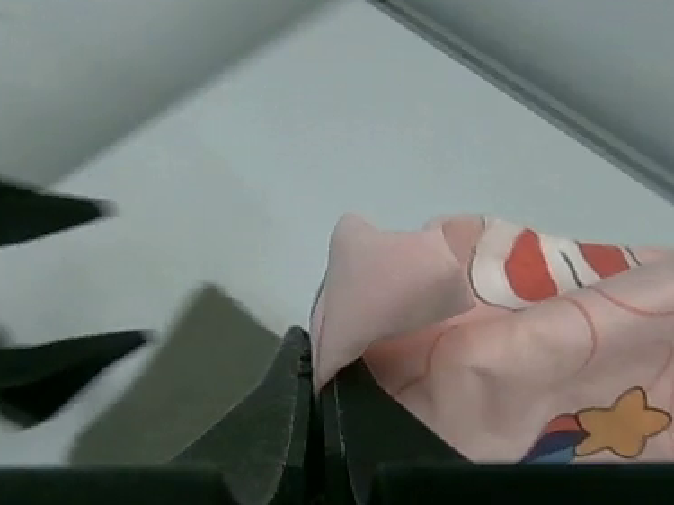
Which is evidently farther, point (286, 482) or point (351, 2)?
point (351, 2)

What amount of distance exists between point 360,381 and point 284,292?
0.48 m

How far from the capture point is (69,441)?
1.820 feet

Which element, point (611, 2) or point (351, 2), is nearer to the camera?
point (611, 2)

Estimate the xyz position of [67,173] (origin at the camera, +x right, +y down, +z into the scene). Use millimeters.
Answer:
(-325, -96, 845)

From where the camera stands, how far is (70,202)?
0.43 meters

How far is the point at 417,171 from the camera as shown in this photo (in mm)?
628

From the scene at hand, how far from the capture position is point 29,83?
2.478ft

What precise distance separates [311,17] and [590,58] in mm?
311

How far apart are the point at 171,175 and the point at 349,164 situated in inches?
6.97

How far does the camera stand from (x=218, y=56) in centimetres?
84.9

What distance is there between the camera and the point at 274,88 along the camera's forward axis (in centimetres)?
72.2

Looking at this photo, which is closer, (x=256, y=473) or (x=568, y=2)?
(x=256, y=473)

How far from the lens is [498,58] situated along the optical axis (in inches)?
28.02

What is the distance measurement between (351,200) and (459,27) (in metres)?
0.24

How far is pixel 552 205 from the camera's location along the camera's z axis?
1.912 feet

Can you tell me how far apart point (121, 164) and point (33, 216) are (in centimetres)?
30.8

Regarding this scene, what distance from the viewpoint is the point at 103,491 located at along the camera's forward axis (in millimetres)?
34

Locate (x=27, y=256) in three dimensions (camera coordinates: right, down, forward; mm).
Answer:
(-296, 3, 671)

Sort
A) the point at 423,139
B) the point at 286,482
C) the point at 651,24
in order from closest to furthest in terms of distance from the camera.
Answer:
the point at 286,482 → the point at 651,24 → the point at 423,139

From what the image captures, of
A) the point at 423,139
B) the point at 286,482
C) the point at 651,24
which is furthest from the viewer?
the point at 423,139

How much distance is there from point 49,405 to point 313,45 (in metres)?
0.48

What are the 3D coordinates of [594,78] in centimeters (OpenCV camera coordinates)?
(22.6, -15.4, 62.0)
